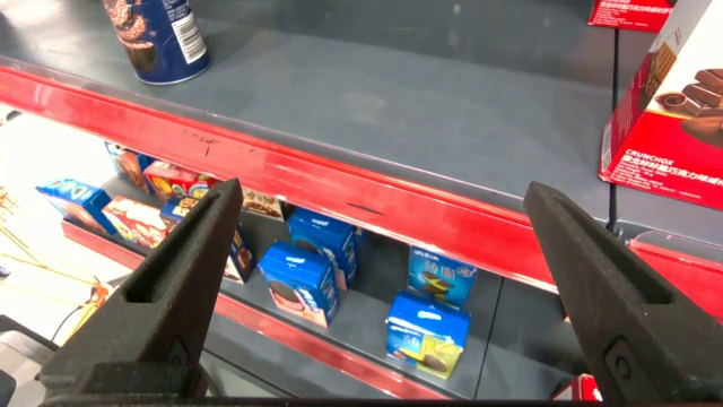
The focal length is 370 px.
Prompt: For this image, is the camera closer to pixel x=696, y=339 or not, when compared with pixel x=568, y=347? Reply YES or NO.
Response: YES

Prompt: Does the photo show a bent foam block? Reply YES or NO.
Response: NO

